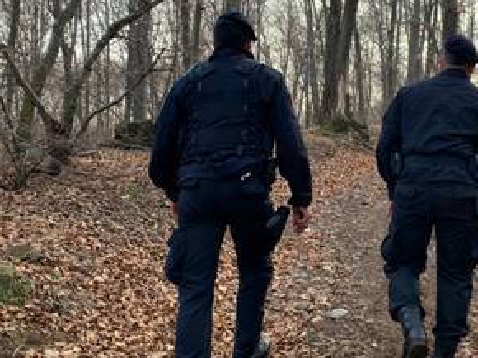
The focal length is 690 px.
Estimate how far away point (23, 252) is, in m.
5.691
